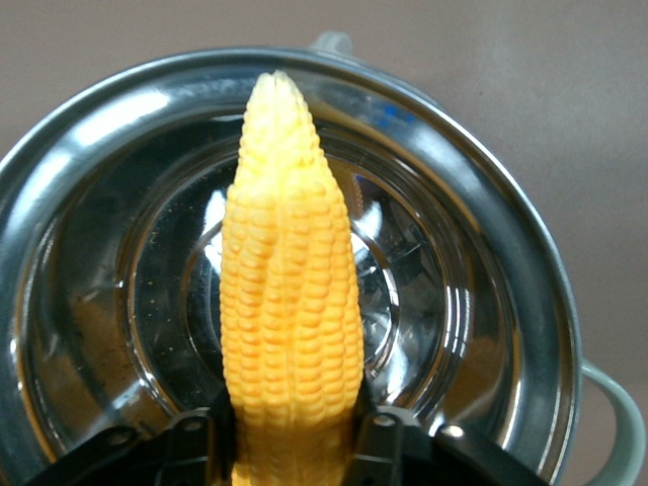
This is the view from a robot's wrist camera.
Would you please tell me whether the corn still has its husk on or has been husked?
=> The corn has been husked, leaving its yellow kernels exposed.
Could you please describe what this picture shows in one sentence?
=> A yellow ear of corn is held between black gripper fingers above a shiny, round metal container with pale handles, which sits on a plain brownish-grey surface.
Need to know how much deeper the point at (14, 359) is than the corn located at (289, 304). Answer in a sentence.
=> The gap is 38 mm.
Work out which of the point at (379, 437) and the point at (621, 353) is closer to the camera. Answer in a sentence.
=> The point at (379, 437) is closer.
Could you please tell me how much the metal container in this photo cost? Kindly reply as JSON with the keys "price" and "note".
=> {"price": null, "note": "The price of the metal container can't be told from the photo."}
